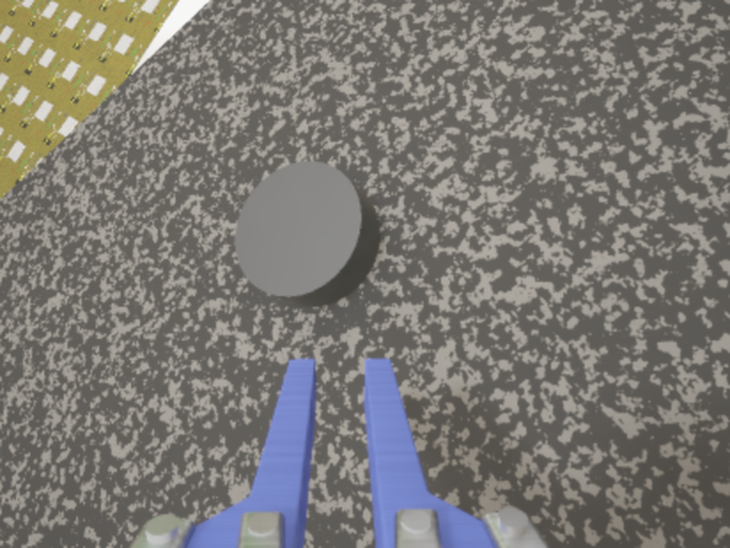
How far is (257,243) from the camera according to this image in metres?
0.23

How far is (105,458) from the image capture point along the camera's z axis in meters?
0.26

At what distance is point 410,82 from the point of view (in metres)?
0.25

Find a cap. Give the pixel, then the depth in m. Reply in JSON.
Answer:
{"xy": [307, 234], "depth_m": 0.220}

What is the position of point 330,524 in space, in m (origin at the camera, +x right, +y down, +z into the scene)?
(-0.013, 0.092, 0.212)

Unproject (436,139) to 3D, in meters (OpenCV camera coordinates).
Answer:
(0.031, -0.058, 0.234)

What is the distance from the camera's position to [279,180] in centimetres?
23.3

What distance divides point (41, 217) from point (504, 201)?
26.3 cm

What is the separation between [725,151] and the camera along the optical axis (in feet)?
0.62

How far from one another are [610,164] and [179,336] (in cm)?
19.8

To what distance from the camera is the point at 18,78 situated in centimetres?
182.9

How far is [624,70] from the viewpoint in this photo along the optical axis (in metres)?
0.21

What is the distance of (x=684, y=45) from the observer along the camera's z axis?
0.20 meters
